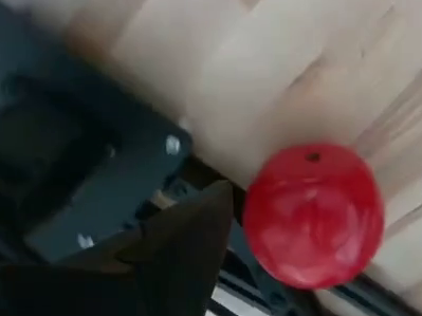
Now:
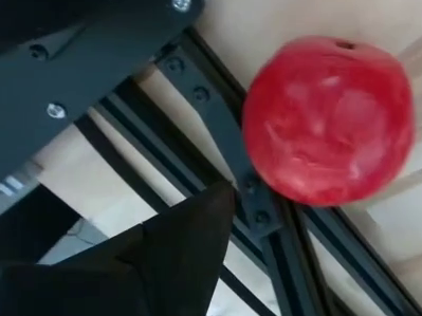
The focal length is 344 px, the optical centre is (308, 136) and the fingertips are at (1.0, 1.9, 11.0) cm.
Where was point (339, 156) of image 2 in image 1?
[326, 254]
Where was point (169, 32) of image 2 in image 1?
[167, 169]
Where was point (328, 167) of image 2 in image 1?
[319, 263]
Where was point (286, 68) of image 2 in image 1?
[270, 187]
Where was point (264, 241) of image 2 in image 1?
out of view
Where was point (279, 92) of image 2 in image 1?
[269, 207]
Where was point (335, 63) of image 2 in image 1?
[307, 178]
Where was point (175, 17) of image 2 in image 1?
[170, 158]
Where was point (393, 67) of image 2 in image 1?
[354, 165]
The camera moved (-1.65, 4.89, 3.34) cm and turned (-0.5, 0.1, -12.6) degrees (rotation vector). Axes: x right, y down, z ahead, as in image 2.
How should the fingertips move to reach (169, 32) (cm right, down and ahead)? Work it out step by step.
Match in image 1: (167, 169)
Lens distortion: small
With the camera's turn undone = (167, 169) rotated by (0.5, -0.1, 12.6) degrees = (163, 134)
Disparity in y = 134 - 32 = 102 px
Pixels from centre = 134 - 136 = -2 px
Depth = (focal length * move down - pixels from centre * move ahead) / disparity = (344 * 4.89 - (-2) * 3.34) / 102 = (1682.16 - (-6.68)) / 102 = 1688.84 / 102 = 16.6 cm
Right of the camera = (x - centre x) * depth / focal length = (169 - 308) * 16.6 / 344 = -6.7 cm
Down from the camera = (y - centre y) * depth / focal length = (32 - 136) * 16.6 / 344 = -5.0 cm
Offset = (right, down, depth) - fingertips = (-6.7, -5.0, 16.6) - (1.0, 1.9, 11.0) = (-7.7, -6.9, 5.6) cm
If I closed now, would that point be between the fingertips? no
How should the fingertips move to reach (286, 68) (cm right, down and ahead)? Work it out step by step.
Match in image 1: (270, 187)
Lens distortion: small
With the camera's turn undone = (270, 187) rotated by (0.5, -0.1, 12.6) degrees = (260, 174)
Disparity in y = 174 - 68 = 106 px
Pixels from centre = 174 - 136 = 38 px
Depth = (focal length * move down - pixels from centre * move ahead) / disparity = (344 * 4.89 - 38 * 3.34) / 106 = (1682.16 - 126.92) / 106 = 1555.24 / 106 = 14.7 cm
Right of the camera = (x - centre x) * depth / focal length = (286 - 308) * 14.7 / 344 = -0.9 cm
Down from the camera = (y - centre y) * depth / focal length = (68 - 136) * 14.7 / 344 = -2.9 cm
Offset = (right, down, depth) - fingertips = (-0.9, -2.9, 14.7) - (1.0, 1.9, 11.0) = (-1.9, -4.8, 3.7) cm
If I closed now, would that point be between the fingertips? no
